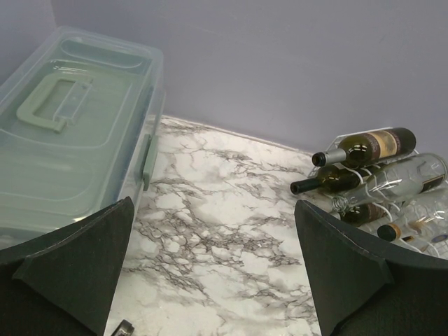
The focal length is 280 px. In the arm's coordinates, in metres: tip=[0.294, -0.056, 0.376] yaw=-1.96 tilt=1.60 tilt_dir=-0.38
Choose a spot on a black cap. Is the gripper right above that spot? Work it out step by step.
Black cap: at (386, 232)
Where the gripper would land: below the image
Offset right in the image: about 0.339 m
Offset up in the image: about 0.140 m
Image right, in the arm's axes = (cos(yaw), sin(yaw)) = (cos(-1.96), sin(-1.96)) = (-0.379, -0.925)
Image up, in the arm's axes = (-sin(yaw), cos(yaw)) = (0.925, -0.379)
Move = offset right * image right + offset up * image up = 0.339 * (-0.379, -0.925) + 0.140 * (0.925, -0.379) = (0.001, -0.367) m
Target = tip + move = (0.294, -0.056) + (0.001, -0.367) = (0.295, -0.423) m
Distance to move = sqrt(0.001^2 + (-0.367)^2) = 0.367 m
Lined up (within 0.02 m)? 0.367 >= 0.02, so no
